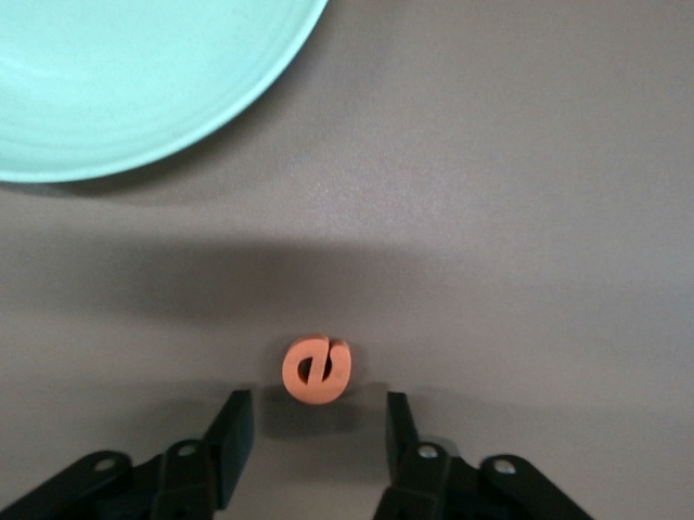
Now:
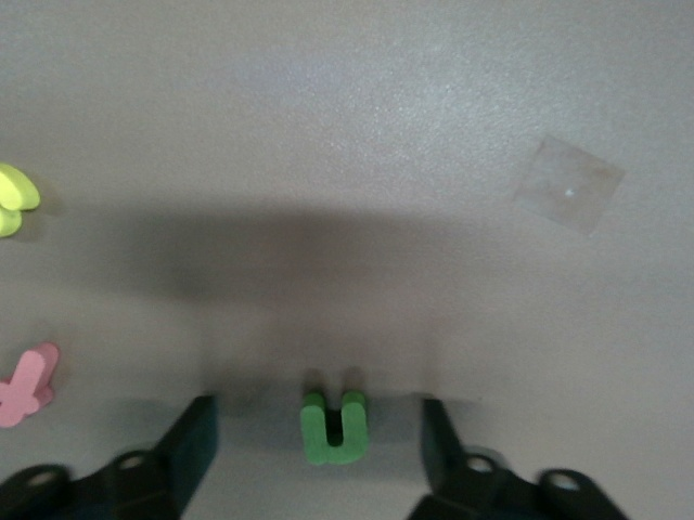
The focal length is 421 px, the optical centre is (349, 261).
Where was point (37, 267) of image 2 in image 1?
out of view
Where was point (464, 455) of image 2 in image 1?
on the gripper
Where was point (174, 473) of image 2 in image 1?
on the gripper
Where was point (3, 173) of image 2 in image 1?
out of view
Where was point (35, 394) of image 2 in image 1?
out of view
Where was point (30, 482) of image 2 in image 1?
on the gripper
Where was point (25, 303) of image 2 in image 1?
out of view
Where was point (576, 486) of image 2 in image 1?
on the gripper
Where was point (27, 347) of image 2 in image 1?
out of view
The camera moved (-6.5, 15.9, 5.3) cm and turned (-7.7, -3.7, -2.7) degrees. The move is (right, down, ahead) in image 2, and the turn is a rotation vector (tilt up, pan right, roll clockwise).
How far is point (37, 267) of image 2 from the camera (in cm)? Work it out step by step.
Same point in image 1: out of view, so can't triangulate
Depth by eye ~ 14.6 cm
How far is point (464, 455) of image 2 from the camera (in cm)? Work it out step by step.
Same point in image 1: it moves with the camera, so can't triangulate
Depth by eye ~ 11.4 cm
